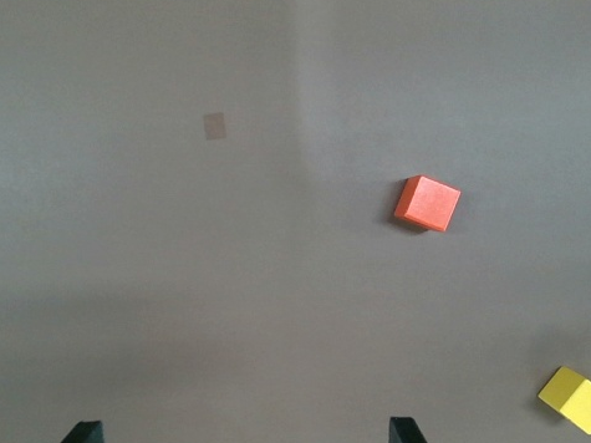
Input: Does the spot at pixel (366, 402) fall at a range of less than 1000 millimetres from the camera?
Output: Yes.
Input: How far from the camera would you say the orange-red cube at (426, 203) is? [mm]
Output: 533
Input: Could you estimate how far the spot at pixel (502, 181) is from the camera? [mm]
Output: 585
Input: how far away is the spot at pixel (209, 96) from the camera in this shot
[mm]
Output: 558
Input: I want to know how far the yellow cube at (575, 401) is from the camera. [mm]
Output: 556
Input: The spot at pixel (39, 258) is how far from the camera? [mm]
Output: 552
